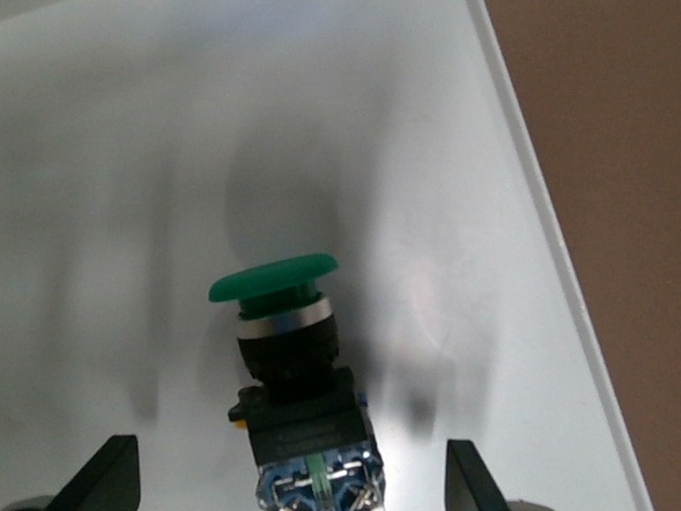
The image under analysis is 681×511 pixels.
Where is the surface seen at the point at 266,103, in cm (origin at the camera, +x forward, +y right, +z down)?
(17.7, -2.5, -5.2)

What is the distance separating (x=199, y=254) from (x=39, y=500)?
100 mm

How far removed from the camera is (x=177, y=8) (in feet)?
0.580

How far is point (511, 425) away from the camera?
17.5 centimetres

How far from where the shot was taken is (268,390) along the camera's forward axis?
0.512ft

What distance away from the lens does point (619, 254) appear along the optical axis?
7.56 inches

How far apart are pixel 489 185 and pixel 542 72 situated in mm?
51

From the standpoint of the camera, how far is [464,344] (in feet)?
0.574

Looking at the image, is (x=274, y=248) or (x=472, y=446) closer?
(x=472, y=446)

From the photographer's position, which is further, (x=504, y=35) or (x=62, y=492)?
(x=504, y=35)

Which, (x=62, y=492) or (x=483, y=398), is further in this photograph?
(x=483, y=398)

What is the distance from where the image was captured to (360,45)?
0.580 ft

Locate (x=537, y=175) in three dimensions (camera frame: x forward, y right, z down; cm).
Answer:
(17.5, 6.6, -2.7)

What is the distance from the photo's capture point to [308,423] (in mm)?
150

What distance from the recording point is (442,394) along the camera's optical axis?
175 mm

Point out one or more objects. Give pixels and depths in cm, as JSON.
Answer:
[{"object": "white drawer floor", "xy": [58, 206], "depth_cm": 17.7}, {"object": "green-capped button", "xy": [288, 341], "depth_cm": 15.1}]

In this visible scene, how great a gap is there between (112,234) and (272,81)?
0.247 ft

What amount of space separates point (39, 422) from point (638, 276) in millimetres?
220
